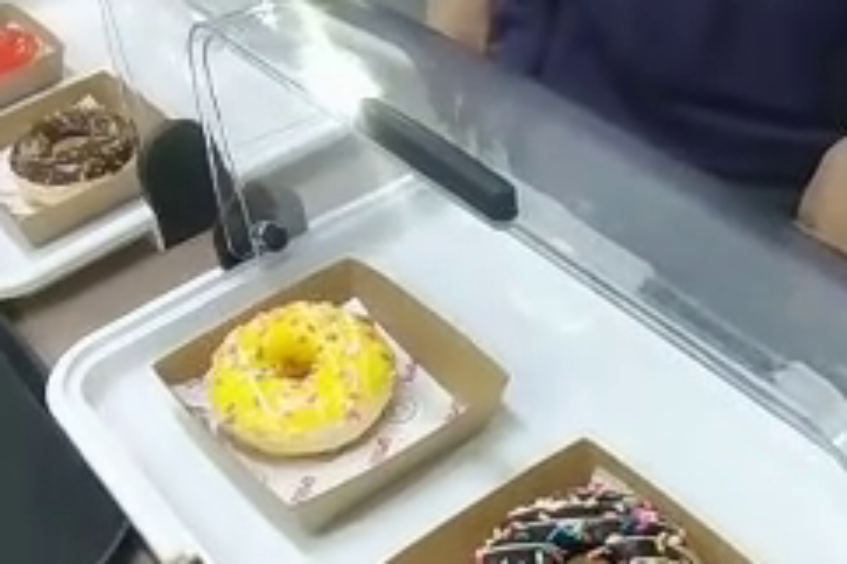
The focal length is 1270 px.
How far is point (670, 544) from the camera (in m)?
0.515
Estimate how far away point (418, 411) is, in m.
0.632
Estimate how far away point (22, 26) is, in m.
0.944
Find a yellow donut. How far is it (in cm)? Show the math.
Position in the image: (306, 373)
Edges: (208, 378), (393, 378)
Apparent span = 393 - 208 = 185 px
Real span ≈ 9.3 cm
Depth = focal length × real span / apparent span = 1270 × 9.3 / 185 = 63.8 cm
